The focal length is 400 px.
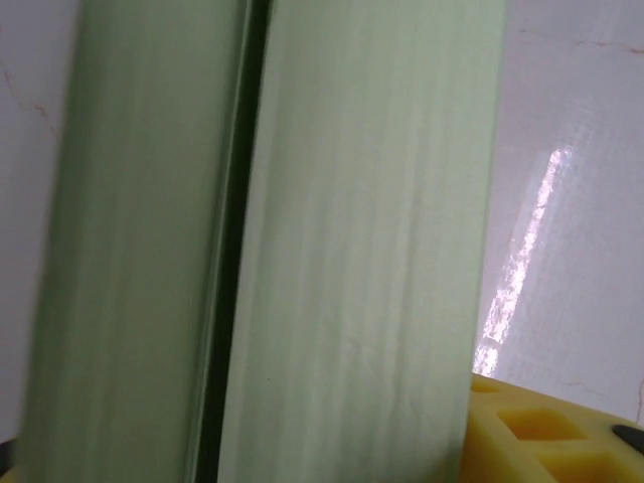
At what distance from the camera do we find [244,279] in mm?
61

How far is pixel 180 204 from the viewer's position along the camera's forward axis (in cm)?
6.1

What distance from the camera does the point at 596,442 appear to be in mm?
59

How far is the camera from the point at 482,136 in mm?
66

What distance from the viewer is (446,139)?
65 millimetres

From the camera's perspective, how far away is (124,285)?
60mm

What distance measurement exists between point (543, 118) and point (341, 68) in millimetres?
143

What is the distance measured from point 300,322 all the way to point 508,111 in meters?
0.152

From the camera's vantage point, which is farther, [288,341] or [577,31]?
[577,31]

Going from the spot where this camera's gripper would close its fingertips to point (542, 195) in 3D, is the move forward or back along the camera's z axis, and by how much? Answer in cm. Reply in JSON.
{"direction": "forward", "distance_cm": 7.4}

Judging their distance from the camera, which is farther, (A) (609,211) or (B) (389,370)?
(A) (609,211)

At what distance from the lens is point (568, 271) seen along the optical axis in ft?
0.547

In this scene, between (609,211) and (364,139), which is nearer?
(364,139)

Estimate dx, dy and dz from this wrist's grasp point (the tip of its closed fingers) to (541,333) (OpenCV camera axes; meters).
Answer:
(0.091, 0.004, 0.072)

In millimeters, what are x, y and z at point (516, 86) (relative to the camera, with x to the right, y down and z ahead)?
(84, -67, 169)

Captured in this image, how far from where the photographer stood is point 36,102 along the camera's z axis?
164 millimetres

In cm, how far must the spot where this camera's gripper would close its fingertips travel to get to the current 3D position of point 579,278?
13.1

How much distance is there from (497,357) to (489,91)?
0.428 ft

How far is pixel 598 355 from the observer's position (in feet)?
0.543

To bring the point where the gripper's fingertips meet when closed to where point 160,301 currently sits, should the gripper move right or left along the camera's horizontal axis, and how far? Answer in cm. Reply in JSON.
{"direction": "left", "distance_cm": 2.7}

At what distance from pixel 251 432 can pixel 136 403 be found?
0.059ft

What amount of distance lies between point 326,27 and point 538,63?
0.488ft

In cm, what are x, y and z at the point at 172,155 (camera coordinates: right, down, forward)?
(-2.3, -1.3, 6.1)

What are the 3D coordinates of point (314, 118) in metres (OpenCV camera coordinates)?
(-0.001, -0.019, 0.062)

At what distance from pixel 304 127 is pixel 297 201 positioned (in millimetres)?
12
